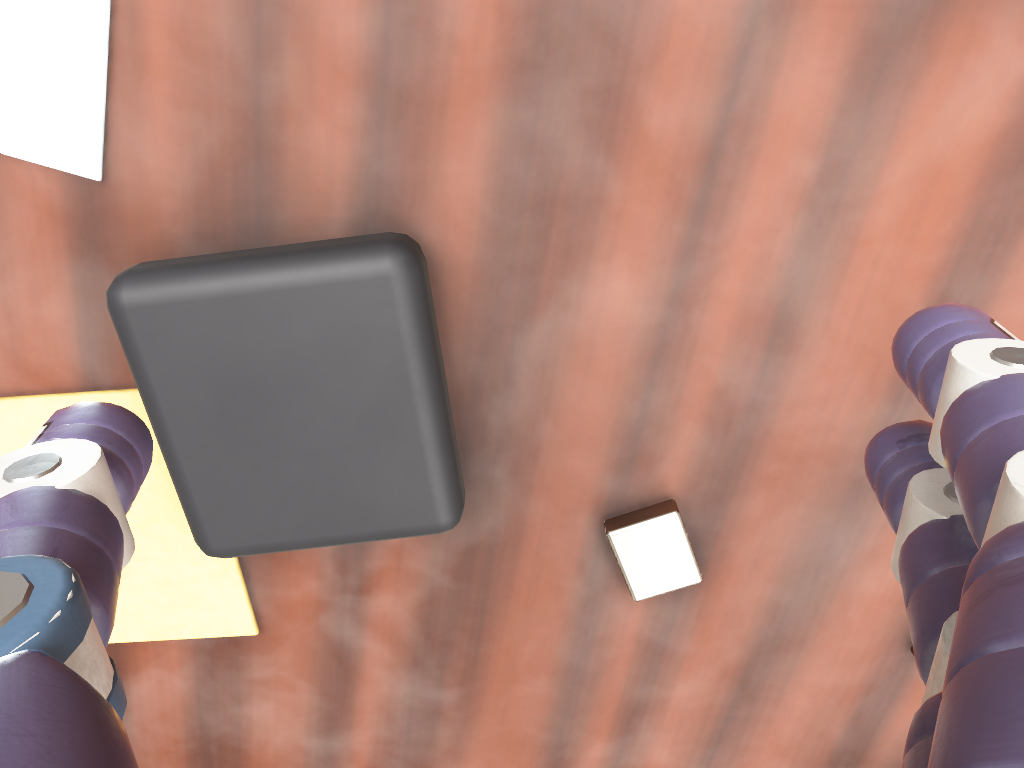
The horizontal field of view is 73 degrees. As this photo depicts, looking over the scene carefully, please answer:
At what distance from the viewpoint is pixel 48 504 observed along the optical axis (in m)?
0.095

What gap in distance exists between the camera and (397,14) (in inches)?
8.11

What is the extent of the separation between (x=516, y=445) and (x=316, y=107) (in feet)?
0.445

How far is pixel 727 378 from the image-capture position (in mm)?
256

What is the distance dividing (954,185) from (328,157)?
20.3 cm

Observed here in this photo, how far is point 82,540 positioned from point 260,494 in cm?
15.2

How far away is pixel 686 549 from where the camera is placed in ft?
0.904

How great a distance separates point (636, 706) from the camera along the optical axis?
1.069 feet

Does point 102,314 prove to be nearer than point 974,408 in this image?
No

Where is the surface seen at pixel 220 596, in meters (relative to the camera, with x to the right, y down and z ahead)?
(-0.123, 0.089, 0.294)

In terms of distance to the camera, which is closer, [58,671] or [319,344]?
[58,671]

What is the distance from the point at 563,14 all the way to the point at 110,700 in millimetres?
202

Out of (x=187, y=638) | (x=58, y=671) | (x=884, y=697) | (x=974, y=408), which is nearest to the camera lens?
(x=58, y=671)

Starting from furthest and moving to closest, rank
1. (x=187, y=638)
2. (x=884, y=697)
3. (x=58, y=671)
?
(x=884, y=697) → (x=187, y=638) → (x=58, y=671)

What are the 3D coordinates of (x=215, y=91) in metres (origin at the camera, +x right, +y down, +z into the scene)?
(-0.091, -0.090, 0.215)

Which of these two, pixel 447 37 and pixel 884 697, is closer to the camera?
pixel 447 37

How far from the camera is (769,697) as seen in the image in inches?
12.74

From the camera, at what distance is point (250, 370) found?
221mm

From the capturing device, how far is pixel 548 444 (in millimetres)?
267

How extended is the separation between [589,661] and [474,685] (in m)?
0.054

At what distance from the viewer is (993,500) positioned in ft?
0.252

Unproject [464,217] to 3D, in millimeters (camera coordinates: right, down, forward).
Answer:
(-16, -55, 231)

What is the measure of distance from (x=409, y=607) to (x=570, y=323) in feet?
0.475
